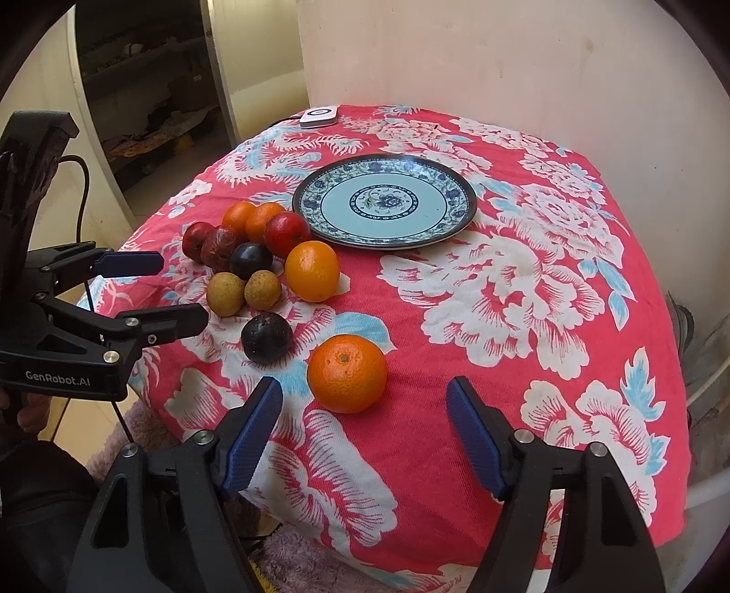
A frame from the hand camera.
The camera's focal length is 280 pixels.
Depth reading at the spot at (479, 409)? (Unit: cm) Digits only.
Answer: 8.7
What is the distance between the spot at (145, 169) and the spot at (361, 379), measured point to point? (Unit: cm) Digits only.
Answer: 311.0
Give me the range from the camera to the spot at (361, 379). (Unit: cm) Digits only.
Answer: 10.6
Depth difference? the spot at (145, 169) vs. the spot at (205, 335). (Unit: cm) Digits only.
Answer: 171.4
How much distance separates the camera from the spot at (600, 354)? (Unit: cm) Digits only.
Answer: 12.9
